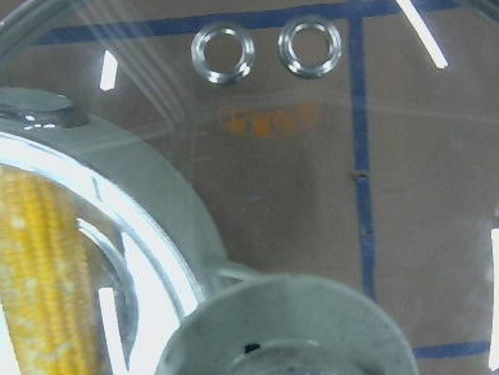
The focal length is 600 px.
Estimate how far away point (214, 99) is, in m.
0.383
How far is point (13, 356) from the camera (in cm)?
32.9
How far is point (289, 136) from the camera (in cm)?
39.2
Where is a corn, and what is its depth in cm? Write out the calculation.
Location: (31, 233)
Endpoints: (6, 325), (93, 303)
Apparent span = sqrt((93 - 6)**2 + (325 - 303)**2) = 90 px
Actual span ~ 4.8 cm
Depth = focal length * actual span / apparent span = 600 * 4.8 / 90 = 32.0 cm
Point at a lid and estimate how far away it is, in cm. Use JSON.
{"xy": [381, 130], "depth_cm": 39.2}
